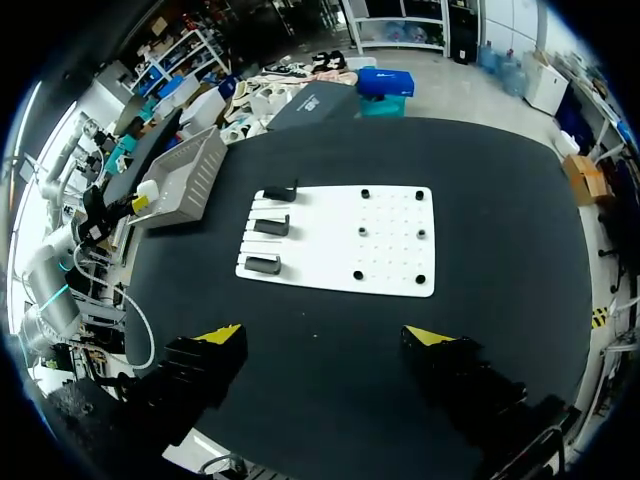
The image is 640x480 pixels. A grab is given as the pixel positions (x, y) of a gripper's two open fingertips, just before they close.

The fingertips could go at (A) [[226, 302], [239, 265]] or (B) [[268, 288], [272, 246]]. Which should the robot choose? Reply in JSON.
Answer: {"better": "B", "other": "misses"}

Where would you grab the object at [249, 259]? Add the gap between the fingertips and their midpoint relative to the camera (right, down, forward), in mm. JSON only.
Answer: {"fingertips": [[267, 281], [272, 253]], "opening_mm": 43, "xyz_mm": [-81, 24, 306]}

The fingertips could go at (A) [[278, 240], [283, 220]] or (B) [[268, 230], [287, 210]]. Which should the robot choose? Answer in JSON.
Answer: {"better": "A", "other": "finger_hits_object"}

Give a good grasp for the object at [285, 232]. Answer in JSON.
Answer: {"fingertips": [[275, 243], [280, 218]]}

